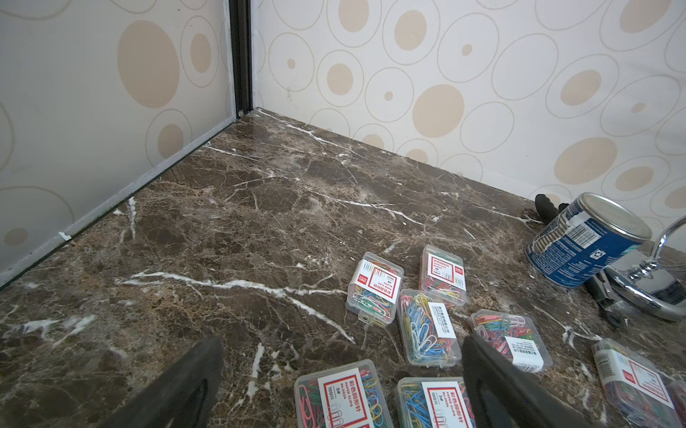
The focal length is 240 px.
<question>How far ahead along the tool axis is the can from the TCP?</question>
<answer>21.0 cm</answer>
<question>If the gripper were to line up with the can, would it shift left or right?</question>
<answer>right</answer>
